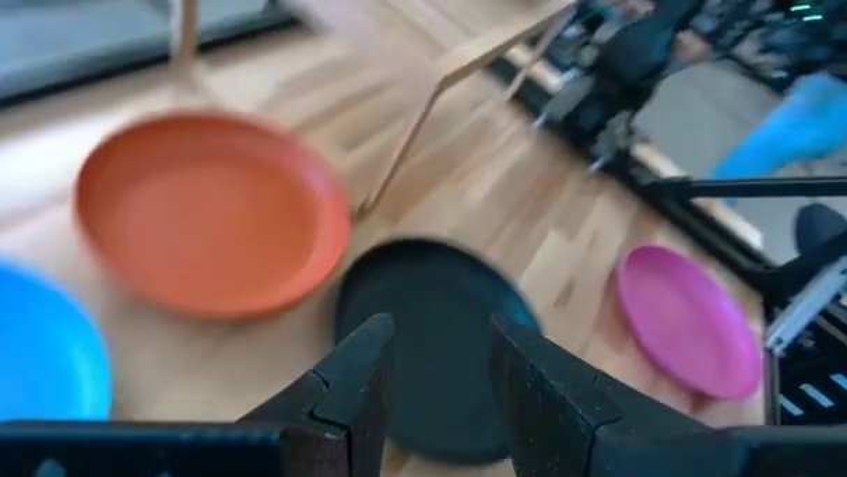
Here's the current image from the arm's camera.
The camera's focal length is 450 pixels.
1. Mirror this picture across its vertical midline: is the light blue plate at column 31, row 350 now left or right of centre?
Right.
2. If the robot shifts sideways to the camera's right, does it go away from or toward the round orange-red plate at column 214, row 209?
Away from.
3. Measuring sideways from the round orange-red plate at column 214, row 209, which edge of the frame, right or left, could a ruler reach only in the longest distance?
Right.
